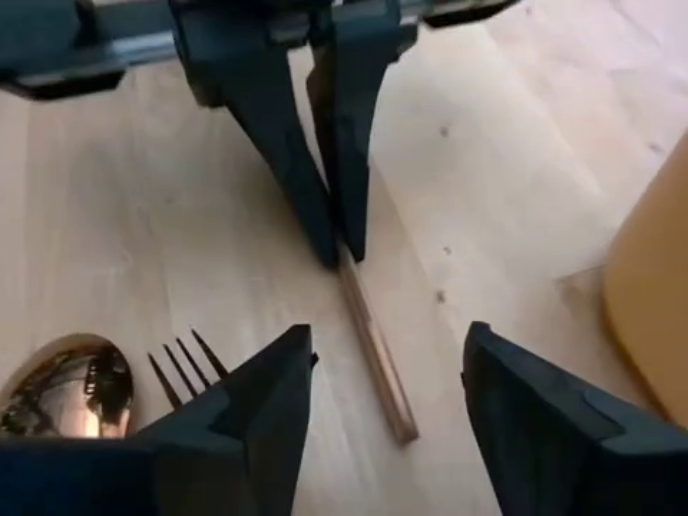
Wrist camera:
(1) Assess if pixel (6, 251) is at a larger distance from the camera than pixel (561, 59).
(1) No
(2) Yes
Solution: 1
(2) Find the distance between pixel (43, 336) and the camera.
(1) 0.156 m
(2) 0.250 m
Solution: 1
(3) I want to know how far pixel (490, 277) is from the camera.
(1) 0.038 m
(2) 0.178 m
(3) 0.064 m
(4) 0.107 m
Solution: 2
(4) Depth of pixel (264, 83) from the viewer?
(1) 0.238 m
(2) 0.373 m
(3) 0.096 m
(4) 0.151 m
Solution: 4
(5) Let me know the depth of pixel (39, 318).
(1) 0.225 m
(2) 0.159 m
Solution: 2
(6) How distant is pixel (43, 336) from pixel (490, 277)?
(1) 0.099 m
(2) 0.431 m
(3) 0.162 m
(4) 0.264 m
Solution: 3
